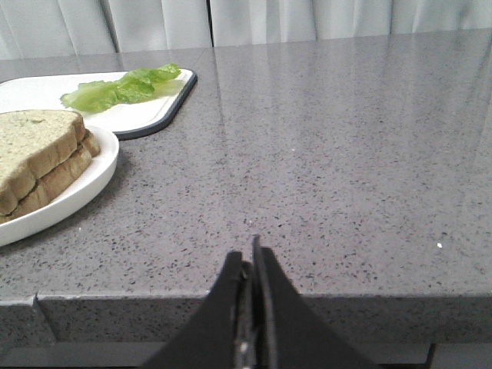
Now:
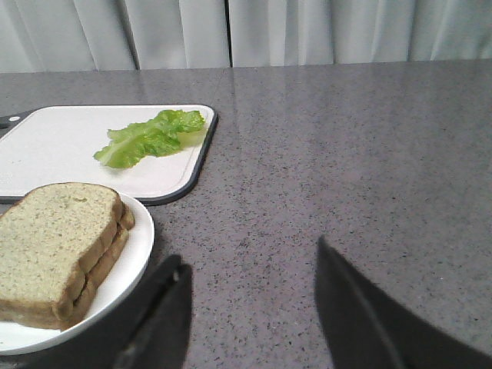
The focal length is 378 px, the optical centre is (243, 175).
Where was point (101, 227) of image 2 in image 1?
[58, 136]
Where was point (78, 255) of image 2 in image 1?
[27, 156]
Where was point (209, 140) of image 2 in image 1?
[186, 92]
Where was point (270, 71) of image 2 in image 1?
[252, 47]
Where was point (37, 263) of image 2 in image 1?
out of view
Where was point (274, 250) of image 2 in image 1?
[253, 165]
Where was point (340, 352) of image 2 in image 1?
on the gripper
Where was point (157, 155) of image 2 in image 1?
[129, 103]
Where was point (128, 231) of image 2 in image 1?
[92, 157]
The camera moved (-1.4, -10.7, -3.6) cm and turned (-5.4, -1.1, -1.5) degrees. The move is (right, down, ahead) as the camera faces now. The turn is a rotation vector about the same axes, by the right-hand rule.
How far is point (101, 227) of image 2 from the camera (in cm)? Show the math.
In image 1: (58, 136)
Lens distortion: small
Without the rotation = (58, 136) rotated by (5.4, 1.1, 1.5) degrees = (66, 95)
Parallax in y = 95 - 227 = -132 px
Pixels from centre = 95 - 175 = -80 px
Depth = (focal length × move down - pixels from centre × move ahead) / parallax = (378 × (-10.7) - (-80) × (-3.6)) / (-132) = (-4044.6 - 288) / (-132) = -4332.6 / (-132) = 32.8 cm
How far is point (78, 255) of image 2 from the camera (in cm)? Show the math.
In image 1: (27, 156)
Lens distortion: small
Without the rotation = (27, 156) rotated by (5.4, 1.1, 1.5) degrees = (35, 115)
Parallax in y = 115 - 255 = -140 px
Pixels from centre = 115 - 175 = -60 px
Depth = (focal length × move down - pixels from centre × move ahead) / parallax = (378 × (-10.7) - (-60) × (-3.6)) / (-140) = (-4044.6 - 216) / (-140) = -4260.6 / (-140) = 30.4 cm
